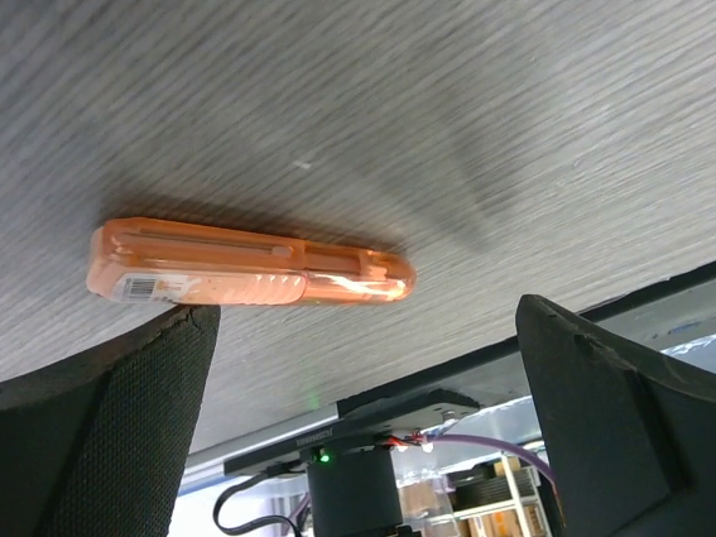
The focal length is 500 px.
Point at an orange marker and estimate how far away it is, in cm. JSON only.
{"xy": [145, 259], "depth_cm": 10.7}
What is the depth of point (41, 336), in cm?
15.3
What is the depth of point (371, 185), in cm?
11.8
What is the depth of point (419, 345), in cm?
23.3
